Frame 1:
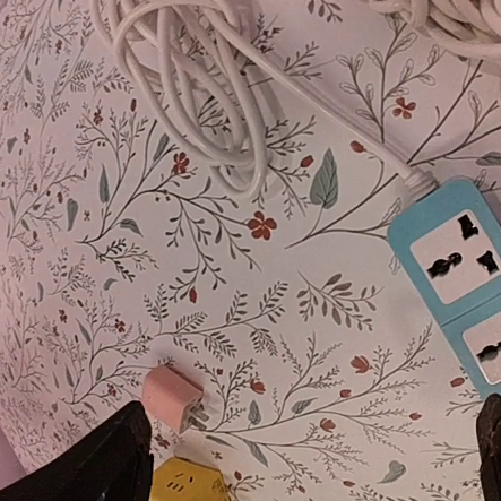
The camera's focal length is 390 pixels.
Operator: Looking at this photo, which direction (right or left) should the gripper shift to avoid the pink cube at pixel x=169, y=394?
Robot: right
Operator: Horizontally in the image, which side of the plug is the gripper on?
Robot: left
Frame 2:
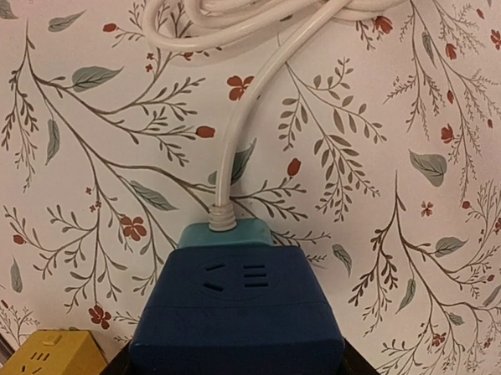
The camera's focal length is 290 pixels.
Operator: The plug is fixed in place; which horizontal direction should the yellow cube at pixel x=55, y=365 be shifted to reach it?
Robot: right
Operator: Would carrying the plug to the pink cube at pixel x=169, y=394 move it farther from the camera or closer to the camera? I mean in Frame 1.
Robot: farther
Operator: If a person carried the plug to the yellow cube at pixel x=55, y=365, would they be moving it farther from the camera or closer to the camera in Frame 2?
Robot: farther
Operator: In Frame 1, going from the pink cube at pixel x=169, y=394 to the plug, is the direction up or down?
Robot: up
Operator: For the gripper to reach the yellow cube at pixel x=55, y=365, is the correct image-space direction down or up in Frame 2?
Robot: down
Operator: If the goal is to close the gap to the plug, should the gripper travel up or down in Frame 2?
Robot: up
